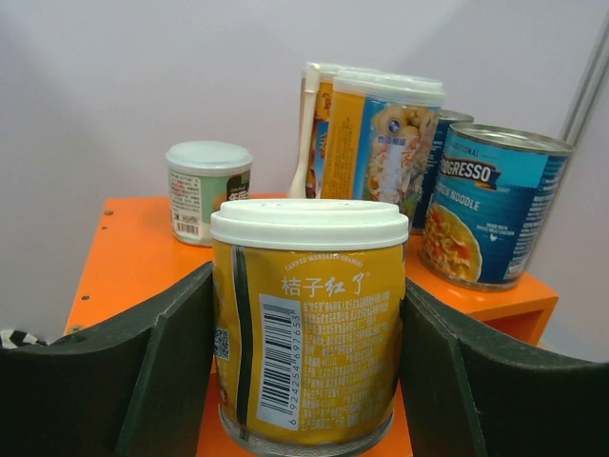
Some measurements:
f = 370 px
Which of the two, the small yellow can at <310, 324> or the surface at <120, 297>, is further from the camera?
the surface at <120, 297>
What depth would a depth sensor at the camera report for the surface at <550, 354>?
roughly 7.2 cm
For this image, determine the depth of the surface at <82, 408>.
roughly 5.8 cm
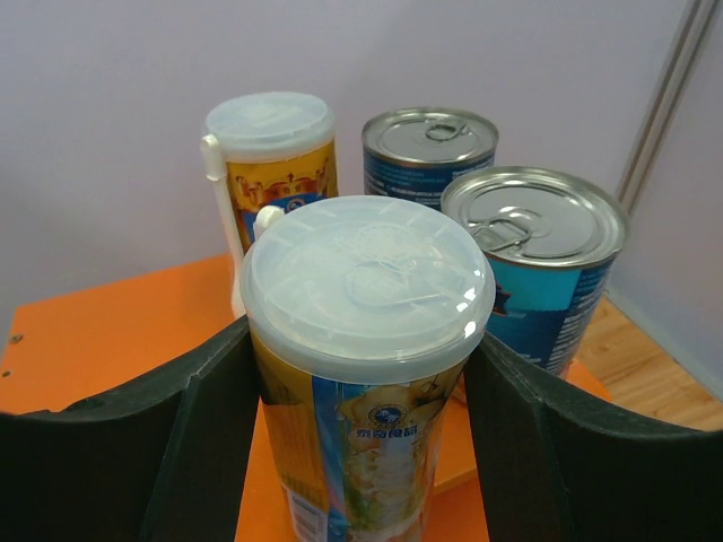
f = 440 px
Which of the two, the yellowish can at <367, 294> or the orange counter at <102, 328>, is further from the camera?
the orange counter
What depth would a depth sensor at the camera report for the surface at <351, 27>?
roughly 47.7 cm
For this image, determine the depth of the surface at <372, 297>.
roughly 10.7 cm
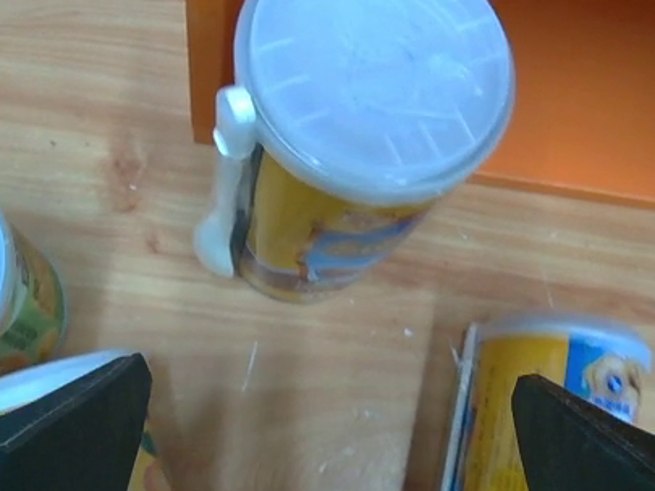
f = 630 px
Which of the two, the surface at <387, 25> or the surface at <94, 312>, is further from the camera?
the surface at <94, 312>
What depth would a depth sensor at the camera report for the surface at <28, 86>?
roughly 27.7 cm
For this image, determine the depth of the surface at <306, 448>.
roughly 25.7 cm
